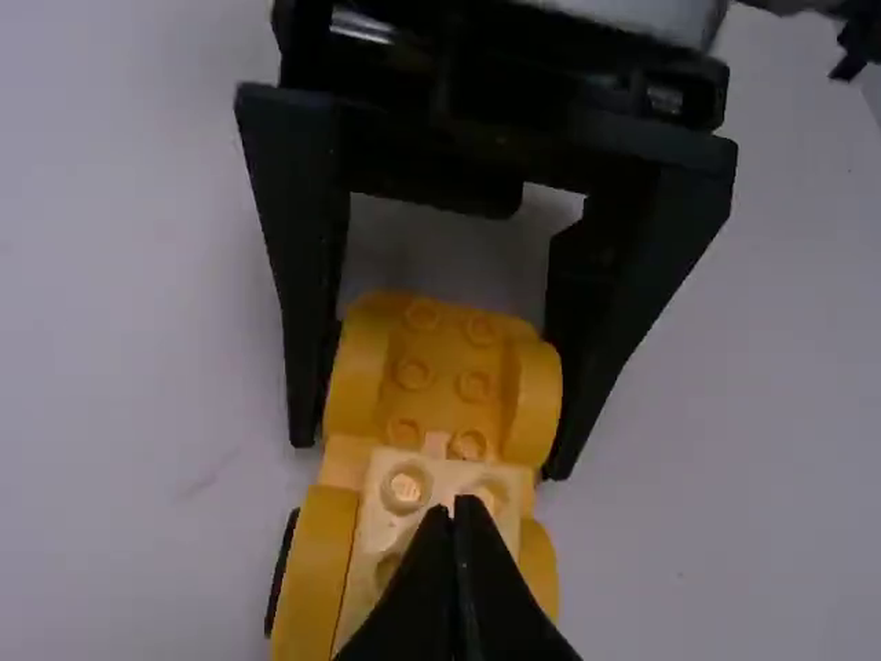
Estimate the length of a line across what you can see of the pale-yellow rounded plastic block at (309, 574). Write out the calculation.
Real size ≈ 1.2 cm
Edge pixels: (285, 569), (345, 582)
Size in pixels = √((345 − 285)² + (582 − 569)²) = 61 px
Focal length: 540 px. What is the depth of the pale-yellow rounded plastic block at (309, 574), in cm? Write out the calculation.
Depth = focal length × real size / size in pixels = 540 × 1.2 / 61 = 10.6 cm
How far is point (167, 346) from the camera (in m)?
0.15
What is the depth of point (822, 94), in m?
0.29
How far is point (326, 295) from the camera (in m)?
0.12
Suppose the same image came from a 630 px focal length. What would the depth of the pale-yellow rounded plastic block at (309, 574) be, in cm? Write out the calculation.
Depth = focal length × real size / size in pixels = 630 × 1.2 / 61 = 12.4 cm
